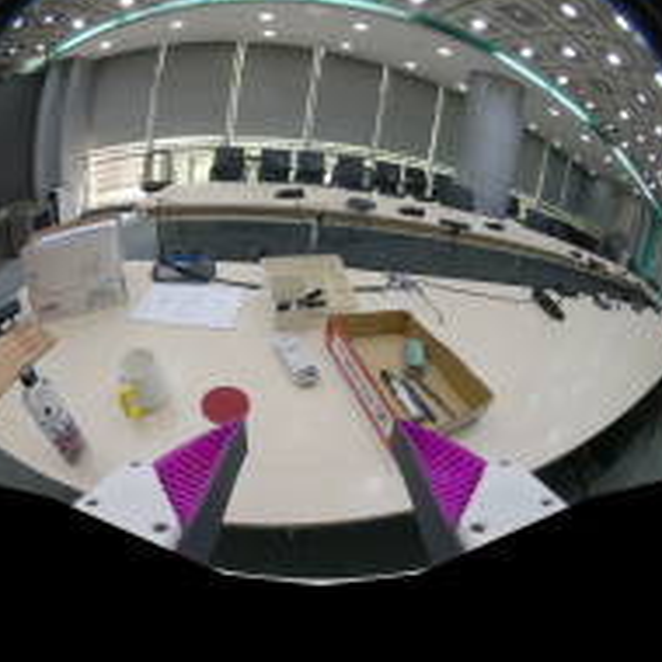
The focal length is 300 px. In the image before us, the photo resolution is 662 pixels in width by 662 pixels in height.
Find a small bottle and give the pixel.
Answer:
[54, 416]

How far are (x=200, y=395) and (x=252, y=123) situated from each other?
5104mm

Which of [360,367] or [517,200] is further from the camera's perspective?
[517,200]

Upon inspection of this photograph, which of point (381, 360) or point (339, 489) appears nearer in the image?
point (339, 489)

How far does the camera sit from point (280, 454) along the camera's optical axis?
0.455 metres

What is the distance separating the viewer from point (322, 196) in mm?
2215

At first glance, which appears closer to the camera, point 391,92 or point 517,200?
point 391,92

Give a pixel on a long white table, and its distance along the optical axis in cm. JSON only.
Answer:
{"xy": [559, 391], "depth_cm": 65.3}

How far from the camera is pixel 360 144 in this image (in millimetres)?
4844

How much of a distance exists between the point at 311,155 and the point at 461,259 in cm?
319.7

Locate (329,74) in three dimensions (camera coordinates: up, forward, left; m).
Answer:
(4.405, 3.861, -0.007)

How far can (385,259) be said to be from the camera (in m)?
2.697

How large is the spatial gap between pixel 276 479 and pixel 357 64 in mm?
6033

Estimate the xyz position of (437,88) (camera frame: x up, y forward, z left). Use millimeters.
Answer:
(4856, 4399, -2237)

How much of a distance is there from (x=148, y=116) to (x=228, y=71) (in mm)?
1511

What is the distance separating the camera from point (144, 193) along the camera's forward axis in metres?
3.931

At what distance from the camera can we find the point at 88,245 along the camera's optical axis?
554 millimetres

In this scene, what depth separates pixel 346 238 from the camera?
8.352ft

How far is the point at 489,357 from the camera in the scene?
0.754 meters

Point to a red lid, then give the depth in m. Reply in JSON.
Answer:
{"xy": [224, 405], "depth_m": 0.515}
